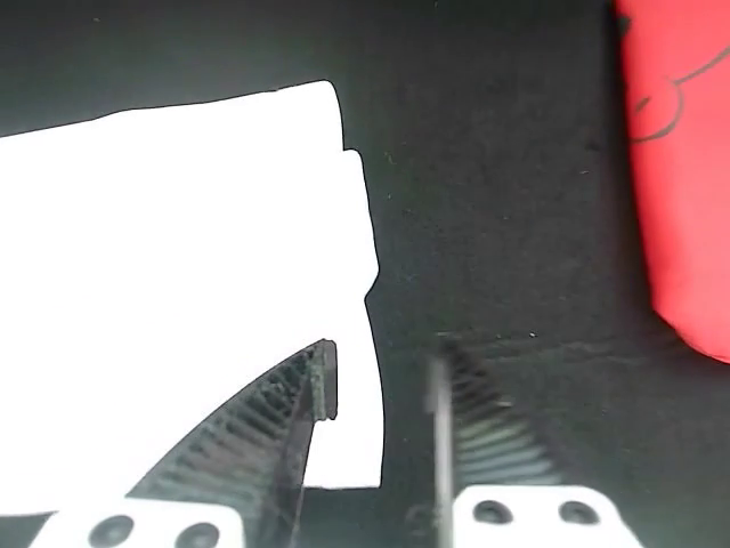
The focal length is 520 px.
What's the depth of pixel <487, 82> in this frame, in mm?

206

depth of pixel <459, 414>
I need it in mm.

100

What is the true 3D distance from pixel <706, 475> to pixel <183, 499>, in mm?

218

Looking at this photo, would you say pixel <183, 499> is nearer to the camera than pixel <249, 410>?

yes

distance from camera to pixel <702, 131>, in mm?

190

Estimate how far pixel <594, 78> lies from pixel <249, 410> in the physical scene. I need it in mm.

183

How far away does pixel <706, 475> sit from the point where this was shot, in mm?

210

